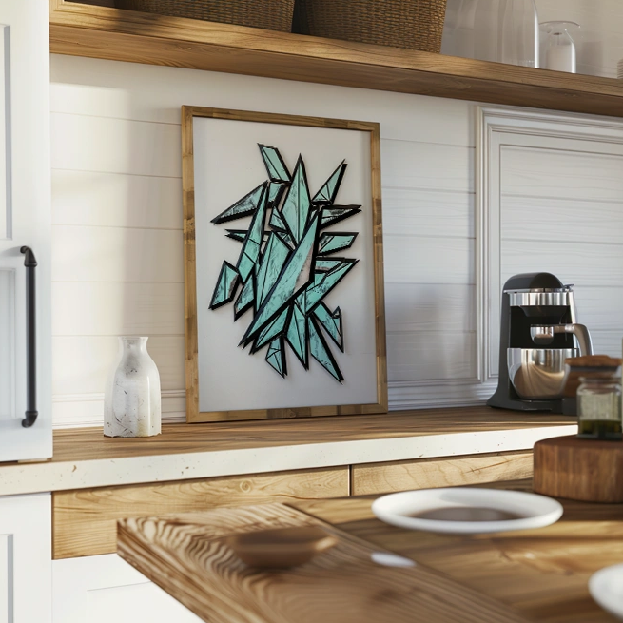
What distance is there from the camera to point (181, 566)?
69 centimetres

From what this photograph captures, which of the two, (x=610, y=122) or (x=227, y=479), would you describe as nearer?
(x=227, y=479)

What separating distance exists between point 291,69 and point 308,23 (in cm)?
14

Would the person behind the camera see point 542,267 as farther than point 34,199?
Yes

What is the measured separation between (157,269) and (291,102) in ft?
1.98

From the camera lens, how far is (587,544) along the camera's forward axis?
708mm

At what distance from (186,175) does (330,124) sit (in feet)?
1.47

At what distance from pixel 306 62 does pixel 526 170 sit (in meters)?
0.88

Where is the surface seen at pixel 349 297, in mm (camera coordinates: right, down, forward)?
(106, -40, 2252)

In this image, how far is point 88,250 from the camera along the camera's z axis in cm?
203

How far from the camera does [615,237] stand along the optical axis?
275cm

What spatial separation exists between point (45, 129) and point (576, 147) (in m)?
1.80

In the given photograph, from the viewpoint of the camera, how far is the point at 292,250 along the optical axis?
7.18 feet

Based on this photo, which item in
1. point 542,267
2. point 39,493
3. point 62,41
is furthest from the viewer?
point 542,267

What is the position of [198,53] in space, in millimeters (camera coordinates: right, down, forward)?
(-280, -637, 1993)

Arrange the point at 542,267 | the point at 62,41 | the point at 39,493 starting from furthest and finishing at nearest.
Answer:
the point at 542,267 → the point at 62,41 → the point at 39,493

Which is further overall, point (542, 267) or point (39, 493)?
point (542, 267)

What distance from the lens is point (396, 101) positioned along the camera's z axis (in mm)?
2377

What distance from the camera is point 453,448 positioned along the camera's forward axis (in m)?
1.82

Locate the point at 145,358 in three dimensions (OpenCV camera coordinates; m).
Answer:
(-0.38, 0.11, 1.84)

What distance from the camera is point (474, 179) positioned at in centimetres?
249

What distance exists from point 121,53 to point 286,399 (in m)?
0.98

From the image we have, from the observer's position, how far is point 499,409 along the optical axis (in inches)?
91.1
